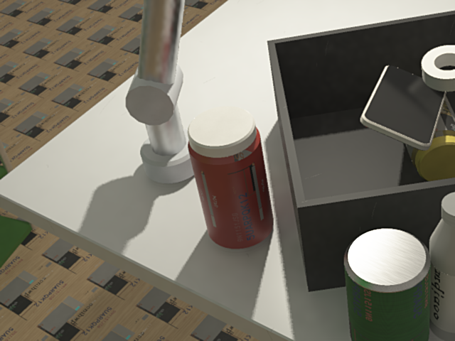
Which sits closer to the camera, the jar @ (231,176) or the can @ (388,287), in this frame?
The can
How much larger is the depth of the phone @ (404,108) than that of the point at (388,326)?
Around 6.4 in
Work out whether the point at (23,118) or the point at (399,285) is the more distant one.
The point at (23,118)
How far off is the point at (395,282) from whoever took this picture?
Around 26.1 in
Camera-wise, the point at (20,13) or the point at (226,283), which is closer?
The point at (226,283)
how far away is the point at (168,167) from the camera in this shot
Around 37.5 in
Report the point-to-point distance between the phone @ (404,108) and the can @ (388,287).
Around 10.2 in
